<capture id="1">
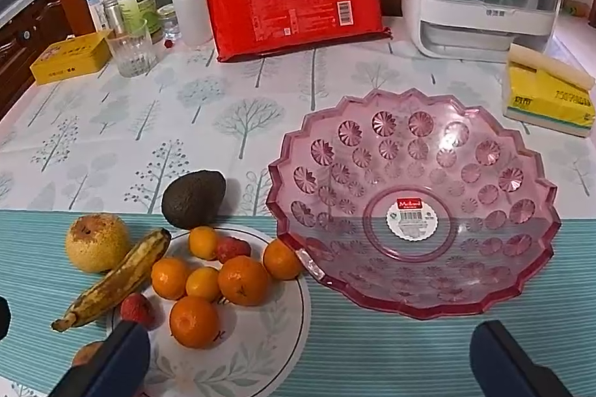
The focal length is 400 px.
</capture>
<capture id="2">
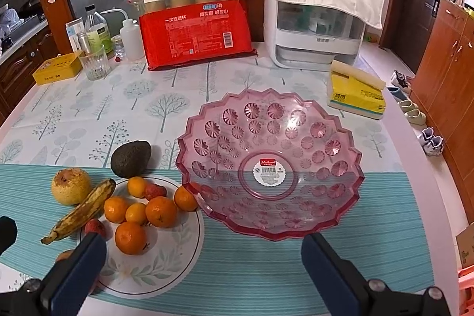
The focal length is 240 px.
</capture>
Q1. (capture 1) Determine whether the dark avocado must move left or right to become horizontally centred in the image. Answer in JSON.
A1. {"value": "right"}

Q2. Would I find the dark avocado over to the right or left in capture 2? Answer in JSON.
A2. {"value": "left"}

